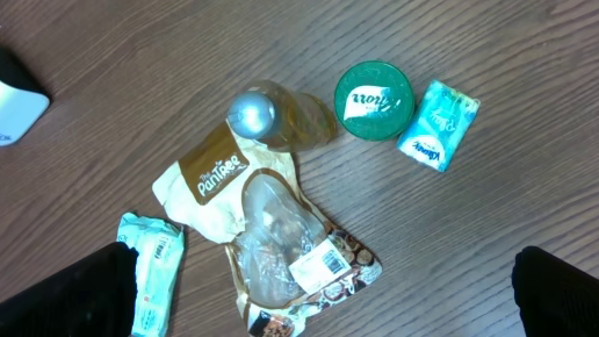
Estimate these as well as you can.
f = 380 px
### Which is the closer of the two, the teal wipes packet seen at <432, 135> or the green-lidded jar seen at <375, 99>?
green-lidded jar

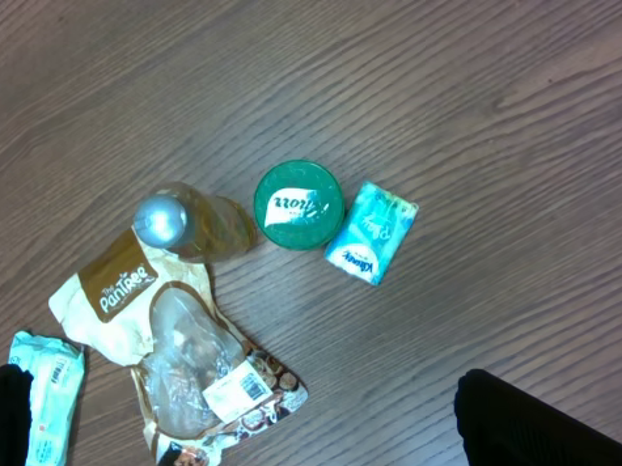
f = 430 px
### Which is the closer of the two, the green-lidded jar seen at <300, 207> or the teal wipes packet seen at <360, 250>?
green-lidded jar

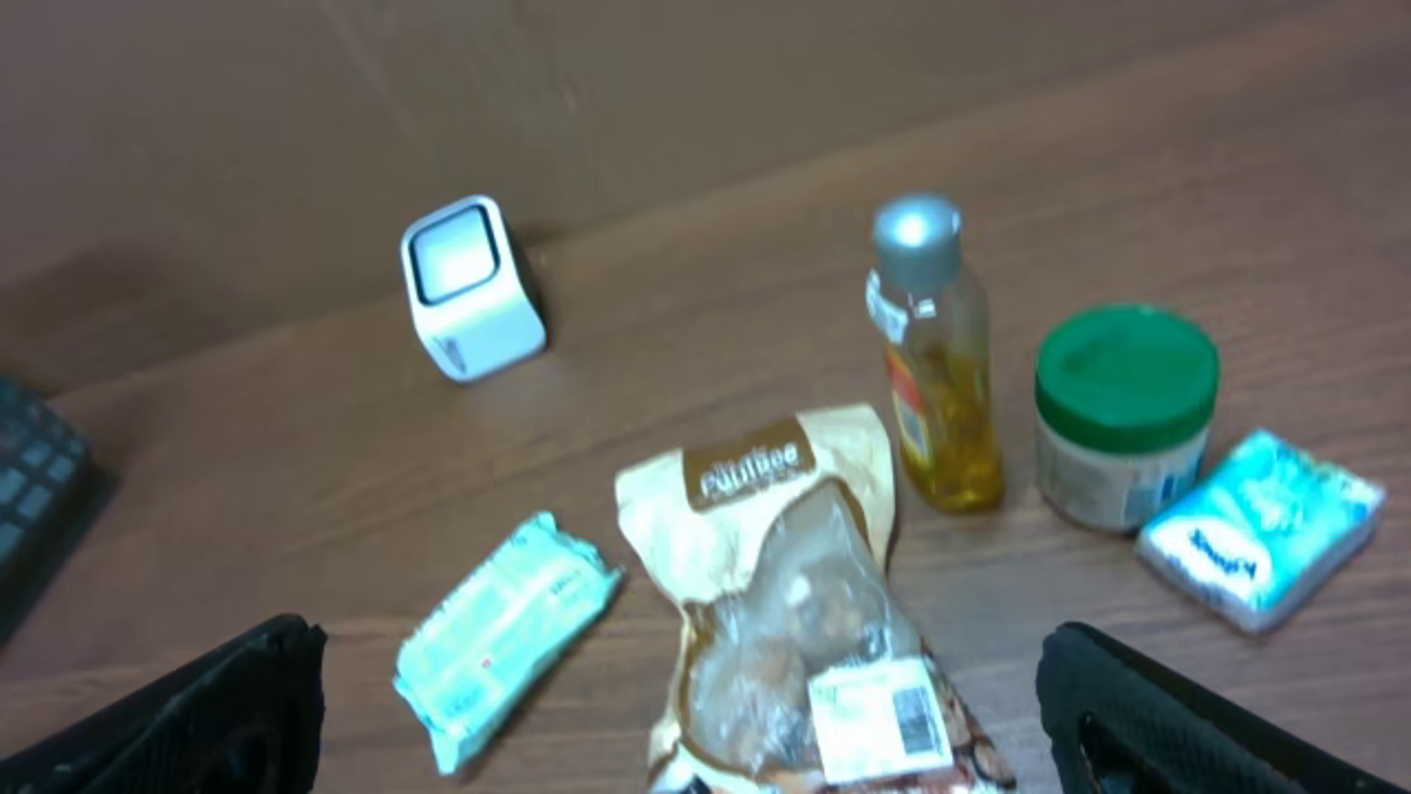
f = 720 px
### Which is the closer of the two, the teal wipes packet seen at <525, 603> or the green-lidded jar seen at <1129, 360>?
green-lidded jar

